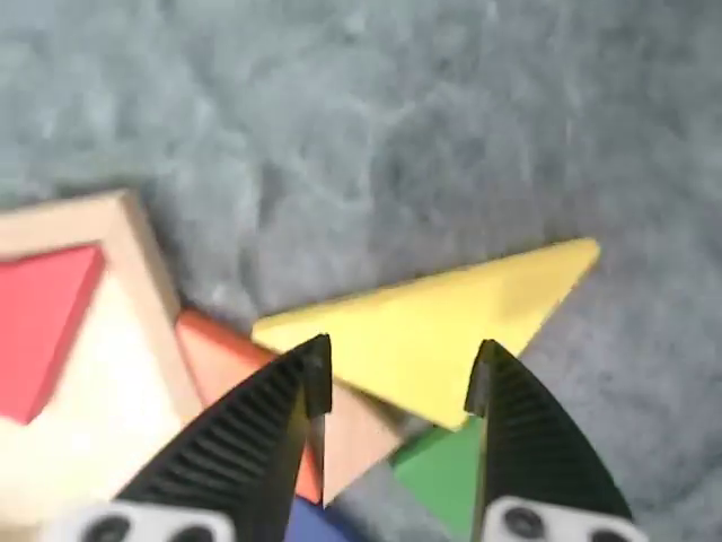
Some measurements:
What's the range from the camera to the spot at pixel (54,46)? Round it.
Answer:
Relative to the camera, the spot at pixel (54,46) sits at a depth of 5 in.
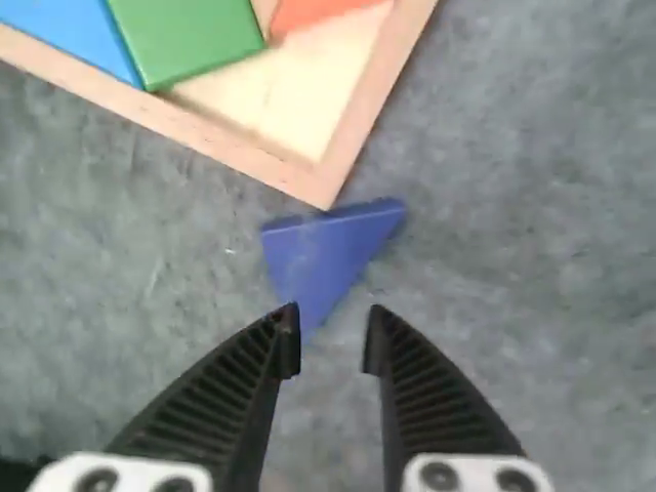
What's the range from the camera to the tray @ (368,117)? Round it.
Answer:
Relative to the camera, the tray @ (368,117) sits at a depth of 5 in.
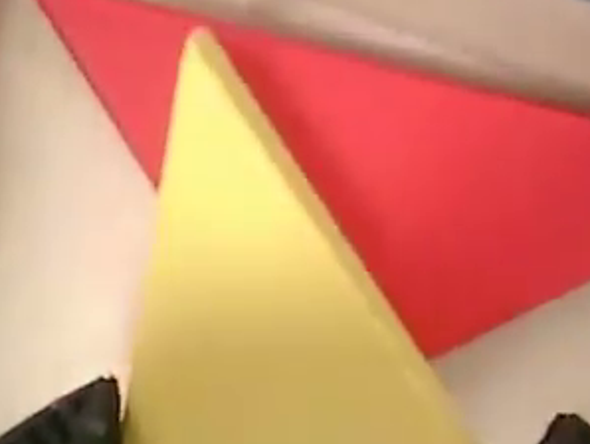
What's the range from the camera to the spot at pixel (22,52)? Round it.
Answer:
Relative to the camera, the spot at pixel (22,52) sits at a depth of 5 in.
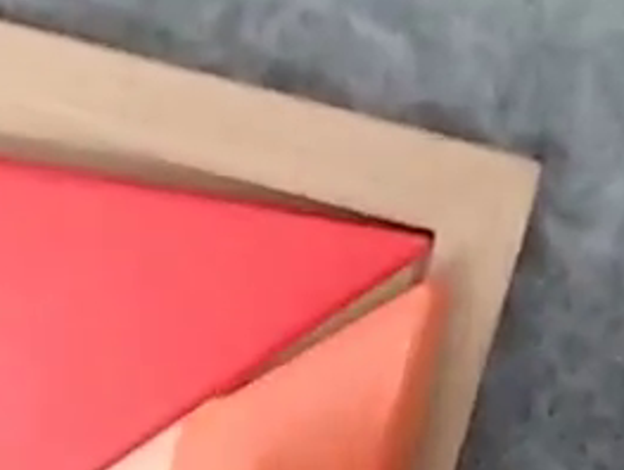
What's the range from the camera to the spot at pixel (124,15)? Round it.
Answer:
Relative to the camera, the spot at pixel (124,15) sits at a depth of 5 in.
